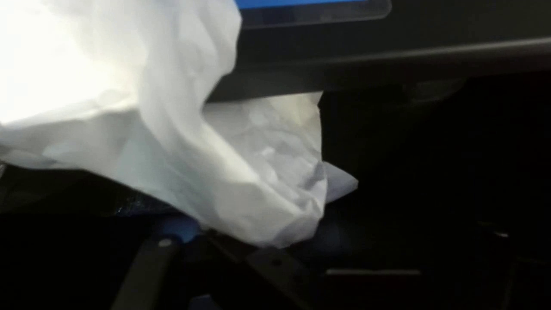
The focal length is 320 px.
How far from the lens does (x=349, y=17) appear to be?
0.103 metres

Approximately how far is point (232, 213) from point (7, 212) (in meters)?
0.327

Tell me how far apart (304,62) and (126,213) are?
1.565ft

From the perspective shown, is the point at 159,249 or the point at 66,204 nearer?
the point at 159,249

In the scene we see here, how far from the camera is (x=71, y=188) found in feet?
1.246

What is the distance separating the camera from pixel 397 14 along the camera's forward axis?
4.08 inches

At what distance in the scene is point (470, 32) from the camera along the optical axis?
0.334ft

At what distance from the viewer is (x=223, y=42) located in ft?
0.318

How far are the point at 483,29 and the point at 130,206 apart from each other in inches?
19.64

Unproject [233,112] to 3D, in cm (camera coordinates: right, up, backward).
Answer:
(-1.7, 1.7, -12.1)

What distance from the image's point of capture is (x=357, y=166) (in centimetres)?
33.8

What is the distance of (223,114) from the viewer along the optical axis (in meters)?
0.119

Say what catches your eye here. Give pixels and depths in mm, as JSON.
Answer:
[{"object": "crumpled white tissue", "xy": [254, 194], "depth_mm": 122}]

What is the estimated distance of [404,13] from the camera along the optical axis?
0.104 metres

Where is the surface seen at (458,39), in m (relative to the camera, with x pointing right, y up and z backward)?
(0.058, 0.038, -0.102)

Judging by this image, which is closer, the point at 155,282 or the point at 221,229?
the point at 155,282

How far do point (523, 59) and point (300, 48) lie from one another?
0.077 m

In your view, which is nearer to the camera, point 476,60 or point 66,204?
point 476,60
